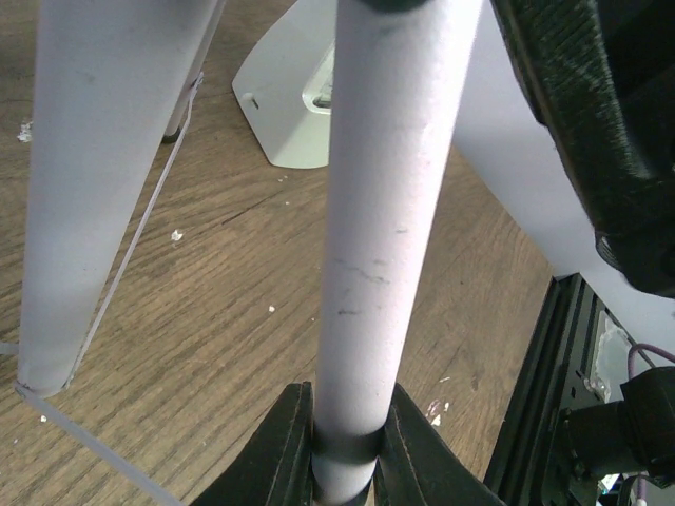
Q: What's the camera's distance to pixel (x=649, y=411)? Give it in cm.
A: 35.5 cm
Q: Which lies at a shorter distance from the camera: pixel (x=18, y=194) or pixel (x=132, y=483)?
A: pixel (x=132, y=483)
Q: Let me know the depth of pixel (x=252, y=27). Give it in cm.
A: 46.7 cm
Q: Does the gap between the lens and pixel (x=140, y=378) exceed 10 cm? Return a boolean.
A: true
Q: Please give distance of pixel (x=170, y=353) from pixel (x=282, y=432). Give it in cm.
A: 20.9 cm
Q: Let me know the depth of pixel (x=170, y=353). Give it in cm.
A: 25.0 cm
Q: Pixel (x=282, y=432) is how far from the camera? Give it in cm.
A: 6.7 cm
